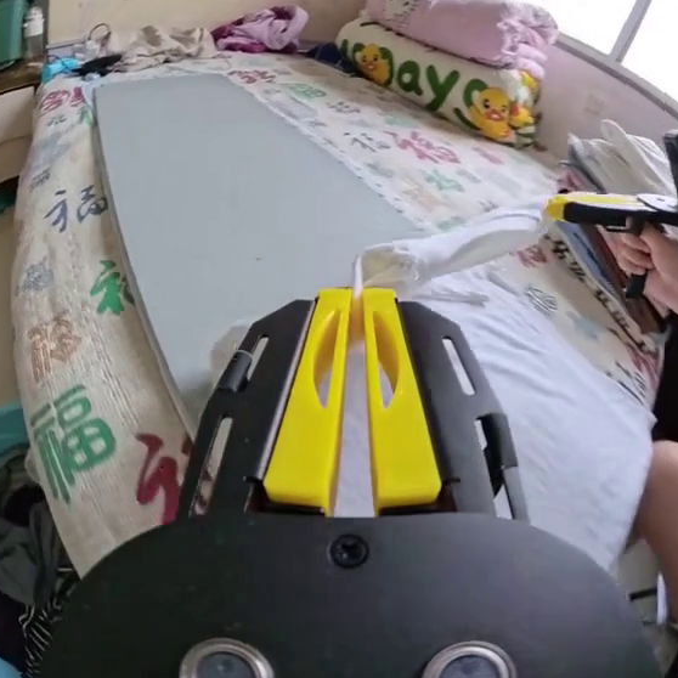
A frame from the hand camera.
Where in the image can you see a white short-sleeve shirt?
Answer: [549, 418]
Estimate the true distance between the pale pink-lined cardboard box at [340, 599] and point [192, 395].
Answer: I can't tell, because I don't see any pale pink-lined cardboard box.
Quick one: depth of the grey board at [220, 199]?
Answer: 487 mm
